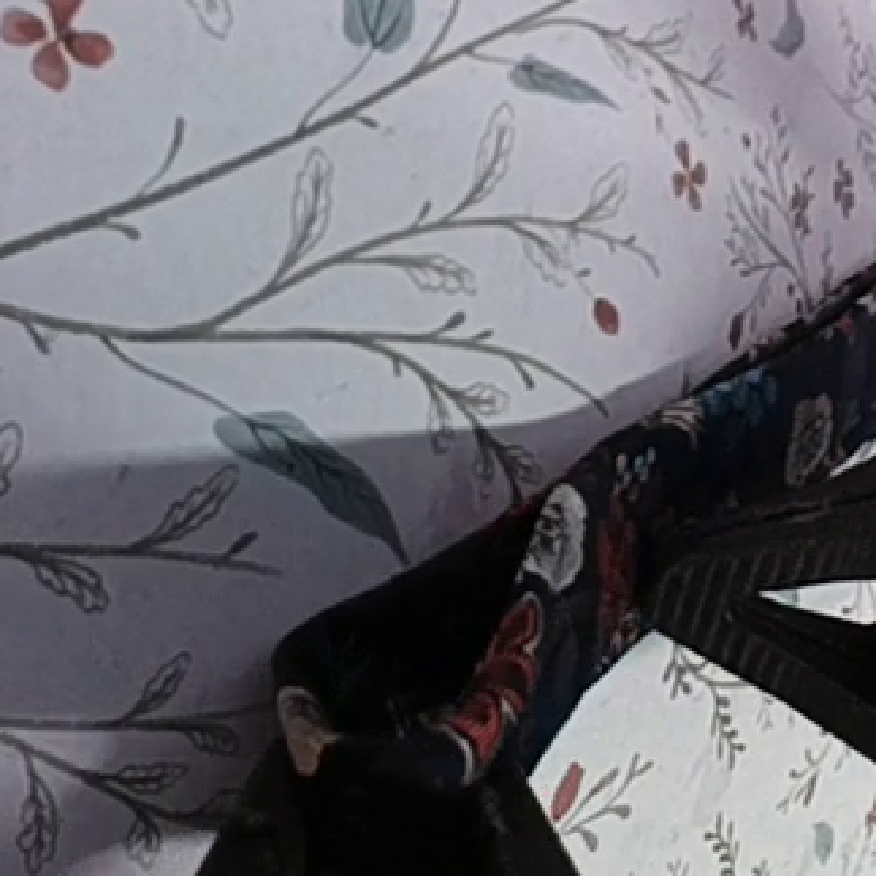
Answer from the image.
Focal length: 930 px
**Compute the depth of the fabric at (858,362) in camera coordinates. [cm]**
20.7cm

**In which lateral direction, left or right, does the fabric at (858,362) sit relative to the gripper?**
right

